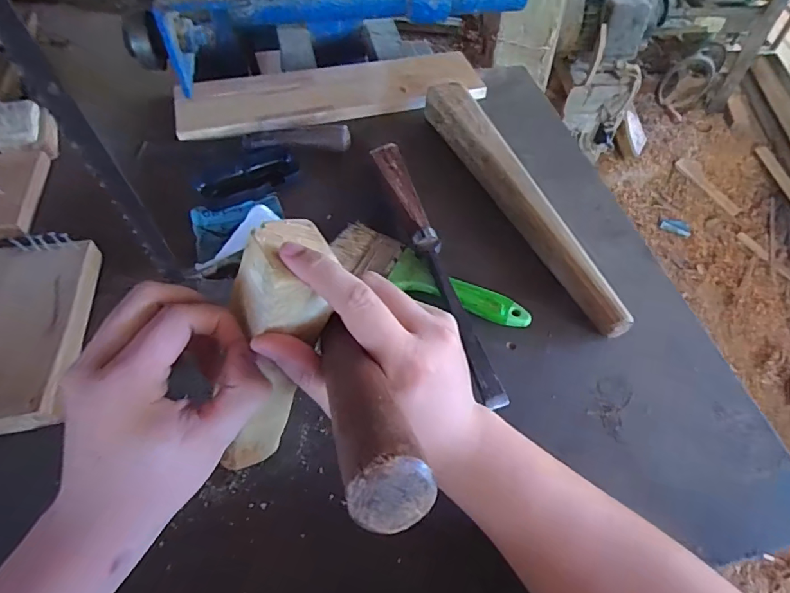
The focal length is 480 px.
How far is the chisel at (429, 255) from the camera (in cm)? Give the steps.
Edge pixels: (381, 145), (500, 409)
Real size across the line of sight ≈ 28.0 cm
Size in the image = √((500 - 381)² + (409 - 145)²) = 290 px
Distance = focal length × real size / size in the image = 480 × 28.0 / 290 = 46.3 cm
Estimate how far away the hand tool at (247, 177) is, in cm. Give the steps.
Edge pixels: (195, 187), (297, 164)
Real size across the line of sight ≈ 11.4 cm
Size in the image = √((297 - 195)² + (187 - 164)²) = 105 px
Distance = focal length × real size / size in the image = 480 × 11.4 / 105 = 52.1 cm
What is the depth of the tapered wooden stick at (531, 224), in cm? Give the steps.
Edge pixels: (432, 87), (629, 330)
Real size across the line of sight ≈ 33.1 cm
Size in the image = √((629 - 432)² + (330 - 87)²) = 313 px
Distance = focal length × real size / size in the image = 480 × 33.1 / 313 = 50.8 cm
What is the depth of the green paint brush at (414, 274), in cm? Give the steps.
Edge pixels: (337, 236), (522, 328)
Real size across the line of sight ≈ 19.5 cm
Size in the image = √((522 - 337)² + (328 - 236)²) = 207 px
Distance = focal length × real size / size in the image = 480 × 19.5 / 207 = 45.2 cm
